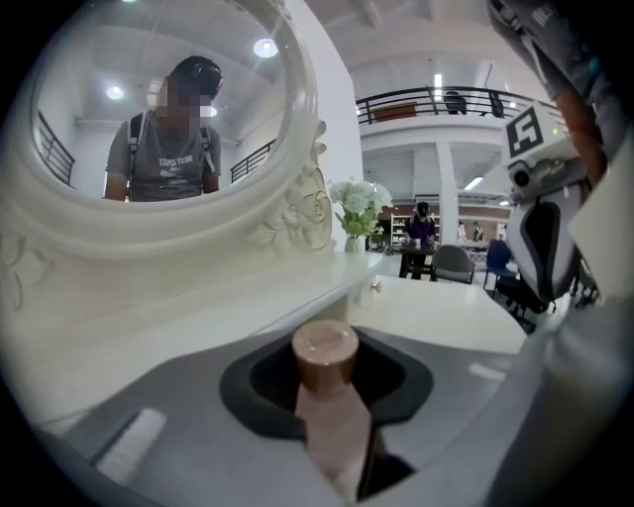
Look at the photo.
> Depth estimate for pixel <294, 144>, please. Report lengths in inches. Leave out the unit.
9.8
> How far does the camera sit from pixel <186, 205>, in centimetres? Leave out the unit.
11.7
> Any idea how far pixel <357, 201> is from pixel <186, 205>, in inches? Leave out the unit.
12.1
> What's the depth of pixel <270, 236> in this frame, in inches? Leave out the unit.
9.0
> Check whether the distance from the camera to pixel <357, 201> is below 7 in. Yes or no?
No
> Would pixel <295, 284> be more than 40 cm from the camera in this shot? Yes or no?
No
